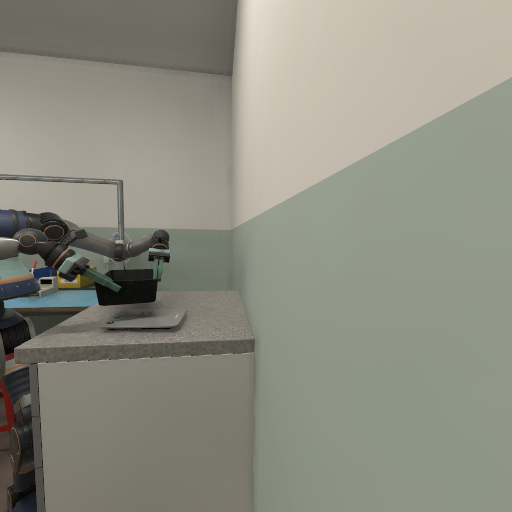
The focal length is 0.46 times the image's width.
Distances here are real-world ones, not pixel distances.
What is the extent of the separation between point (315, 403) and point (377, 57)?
0.286 meters

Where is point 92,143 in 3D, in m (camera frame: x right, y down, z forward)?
(-1.421, -0.978, 2.169)

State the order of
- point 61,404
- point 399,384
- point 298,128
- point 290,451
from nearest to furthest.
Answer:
point 399,384 → point 298,128 → point 290,451 → point 61,404

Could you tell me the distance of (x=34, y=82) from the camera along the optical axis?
2.072 metres

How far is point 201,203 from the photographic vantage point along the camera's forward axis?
2337 mm

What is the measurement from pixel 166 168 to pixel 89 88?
0.890 metres

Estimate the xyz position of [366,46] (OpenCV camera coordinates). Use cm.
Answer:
(7.3, -13.9, 16.5)

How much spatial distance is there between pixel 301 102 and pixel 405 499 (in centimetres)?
35.4

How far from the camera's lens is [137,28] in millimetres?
1772

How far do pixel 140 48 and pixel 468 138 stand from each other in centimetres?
264.2

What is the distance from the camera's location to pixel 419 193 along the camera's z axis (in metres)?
0.120

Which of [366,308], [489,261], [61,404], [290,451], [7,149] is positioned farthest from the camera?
[7,149]

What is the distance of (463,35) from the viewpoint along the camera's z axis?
0.324ft

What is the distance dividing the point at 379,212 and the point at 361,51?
0.116 meters

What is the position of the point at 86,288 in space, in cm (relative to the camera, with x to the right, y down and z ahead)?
(-118.4, 22.7, 174.3)

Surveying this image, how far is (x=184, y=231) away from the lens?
2337mm

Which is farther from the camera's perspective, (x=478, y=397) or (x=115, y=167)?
(x=115, y=167)

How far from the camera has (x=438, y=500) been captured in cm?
10.9

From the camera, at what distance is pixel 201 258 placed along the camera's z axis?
7.804 ft

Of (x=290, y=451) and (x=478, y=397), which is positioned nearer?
(x=478, y=397)

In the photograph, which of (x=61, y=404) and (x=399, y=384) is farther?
(x=61, y=404)

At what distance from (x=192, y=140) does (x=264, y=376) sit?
7.431 ft

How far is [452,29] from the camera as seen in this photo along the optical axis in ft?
0.340
